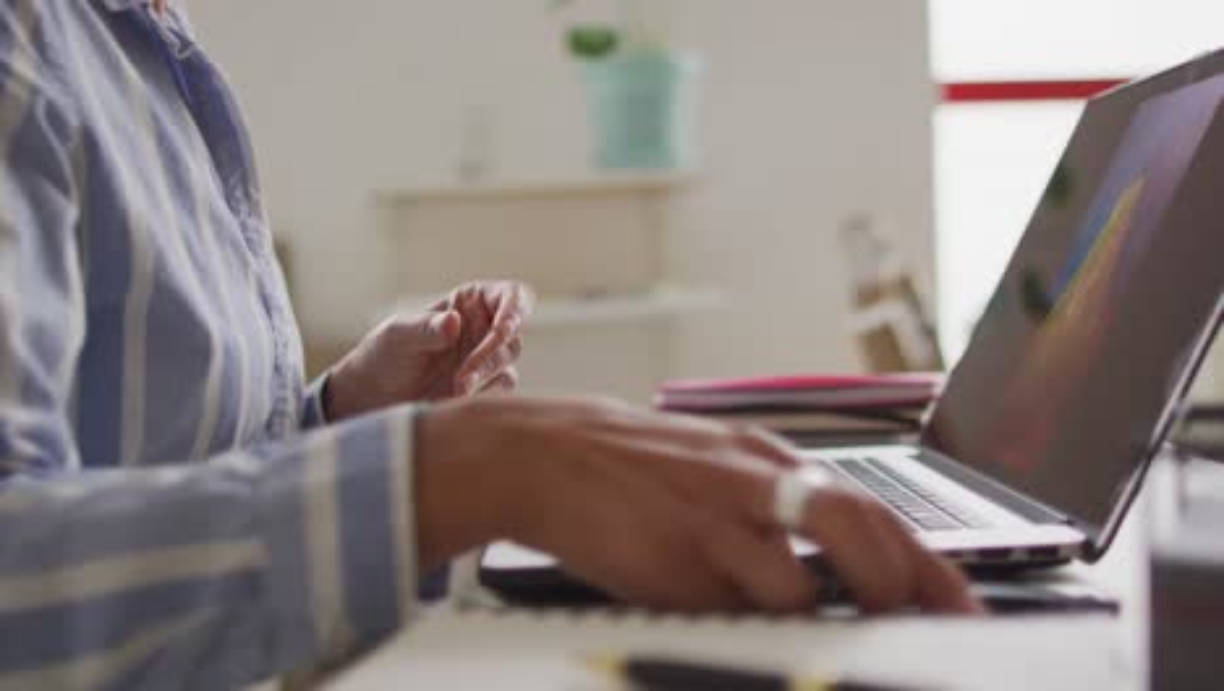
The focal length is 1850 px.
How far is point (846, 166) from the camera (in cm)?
278.3
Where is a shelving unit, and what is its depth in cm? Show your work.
Position in the image: (563, 268)
Edges: (377, 205), (717, 307)
Apparent span = √((717 − 377)² + (307 − 205)²) = 355 px
Physical span ≈ 51.0 cm
Distance from the camera = focal length × physical span ÷ apparent span = 1850 × 51.0 ÷ 355 = 265.8 cm
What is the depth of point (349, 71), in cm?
270.3
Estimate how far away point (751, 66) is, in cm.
276.2
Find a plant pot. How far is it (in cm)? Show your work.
Position in the image: (644, 111)
Edges: (639, 168), (647, 53)
Apparent span = √((647 − 639)² + (168 − 53)²) = 115 px
Physical span ≈ 15.6 cm
Distance from the camera = focal length × physical span ÷ apparent span = 1850 × 15.6 ÷ 115 = 251.0 cm
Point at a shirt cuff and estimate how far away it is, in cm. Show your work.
Position in the image: (343, 540)
Edges: (317, 660), (367, 417)
Apparent span = √((367 − 317)² + (660 − 417)²) = 248 px
Physical span ≈ 10.0 cm
Distance from the camera = focal length × physical span ÷ apparent span = 1850 × 10.0 ÷ 248 = 74.6 cm
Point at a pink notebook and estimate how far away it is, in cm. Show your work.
Position in the image: (801, 391)
Edges: (655, 396), (937, 388)
Apparent span = √((937 − 655)² + (396 − 388)²) = 282 px
Physical span ≈ 20.0 cm
Distance from the camera = focal length × physical span ÷ apparent span = 1850 × 20.0 ÷ 282 = 131.2 cm
